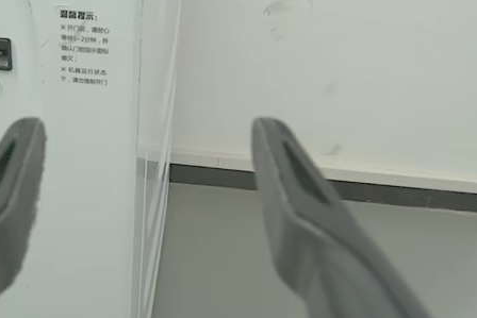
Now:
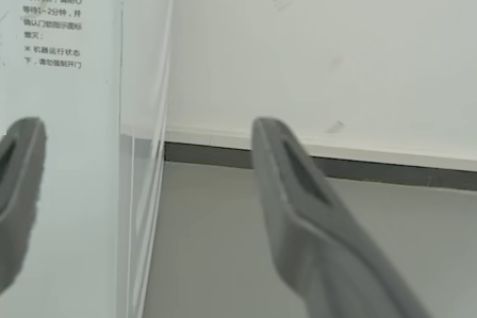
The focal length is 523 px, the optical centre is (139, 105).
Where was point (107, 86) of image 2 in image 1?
[127, 100]
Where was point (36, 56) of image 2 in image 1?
[70, 76]
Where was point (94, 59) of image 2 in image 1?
[118, 77]
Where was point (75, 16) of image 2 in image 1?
[103, 43]
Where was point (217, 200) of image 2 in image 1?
[220, 219]
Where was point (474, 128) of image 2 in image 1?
[463, 150]
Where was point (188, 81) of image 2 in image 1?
[193, 105]
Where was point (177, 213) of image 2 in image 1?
[182, 230]
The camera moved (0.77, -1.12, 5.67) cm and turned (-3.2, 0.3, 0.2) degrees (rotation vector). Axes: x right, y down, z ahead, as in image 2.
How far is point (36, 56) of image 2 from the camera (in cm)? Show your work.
Match in image 1: (70, 76)
Lens distortion: small
With the camera's turn undone = (70, 76) rotated by (3.2, -0.3, -0.2) degrees = (67, 47)
Shift in x = 67 - 36 = 31 px
Pixels from centre = 67 - 139 = -72 px
Depth = (focal length * move right - pixels from centre * move ahead) / shift = (523 * 0.77 - (-72) * 5.67) / 31 = (402.71 - (-408.24)) / 31 = 810.95 / 31 = 26.2 cm
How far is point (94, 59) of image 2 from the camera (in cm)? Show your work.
Match in image 1: (118, 77)
Lens distortion: small
With the camera's turn undone = (118, 77) rotated by (3.2, -0.3, -0.2) degrees = (115, 48)
Shift in x = 115 - 94 = 21 px
Pixels from centre = 115 - 139 = -24 px
Depth = (focal length * move right - pixels from centre * move ahead) / shift = (523 * 0.77 - (-24) * 5.67) / 21 = (402.71 - (-136.08)) / 21 = 538.79 / 21 = 25.7 cm
